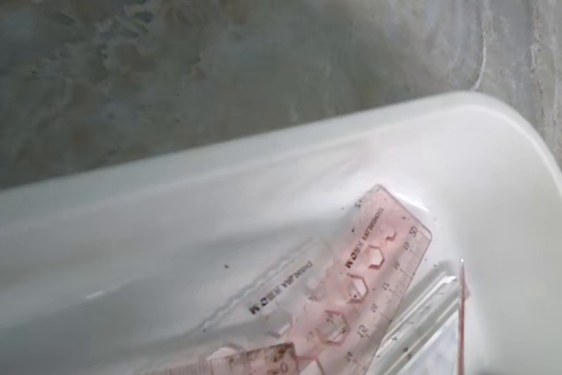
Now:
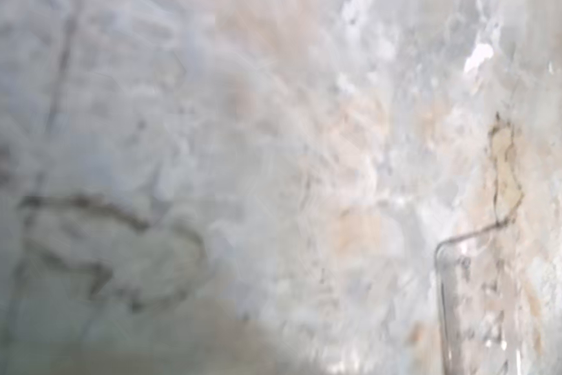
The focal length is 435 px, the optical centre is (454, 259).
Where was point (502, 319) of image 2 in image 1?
out of view
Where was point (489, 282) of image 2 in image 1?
out of view
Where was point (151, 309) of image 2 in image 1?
out of view
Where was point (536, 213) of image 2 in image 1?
out of view
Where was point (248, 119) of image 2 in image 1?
out of view
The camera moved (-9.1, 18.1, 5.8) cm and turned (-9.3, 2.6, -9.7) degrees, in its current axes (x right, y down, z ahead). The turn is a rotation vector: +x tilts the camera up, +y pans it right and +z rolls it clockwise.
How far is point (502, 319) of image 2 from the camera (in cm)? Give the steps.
Match in image 1: out of view, so can't triangulate
Depth ≈ 13.0 cm
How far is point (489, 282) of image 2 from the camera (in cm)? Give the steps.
Match in image 1: out of view, so can't triangulate
Depth ≈ 12.2 cm
